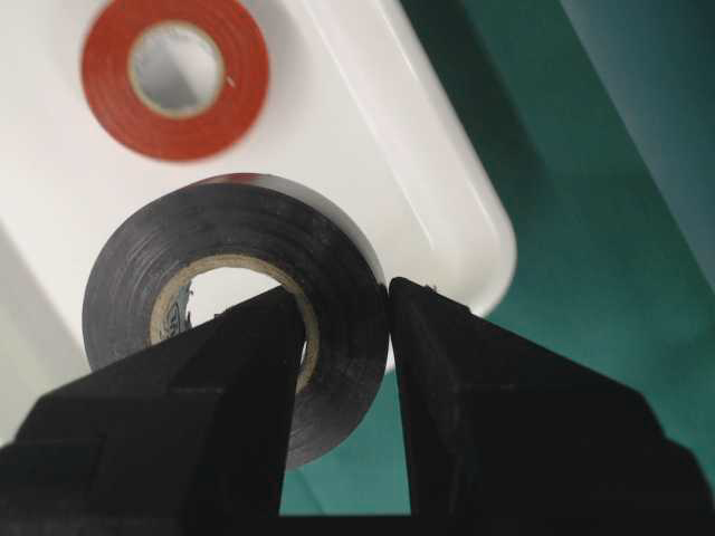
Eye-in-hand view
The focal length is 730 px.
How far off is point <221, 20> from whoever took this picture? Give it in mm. 285
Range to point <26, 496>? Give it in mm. 78
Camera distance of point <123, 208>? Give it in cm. 30.7
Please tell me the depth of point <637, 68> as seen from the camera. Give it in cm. 32.6
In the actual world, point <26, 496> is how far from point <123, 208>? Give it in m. 0.244
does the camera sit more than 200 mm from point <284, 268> nope
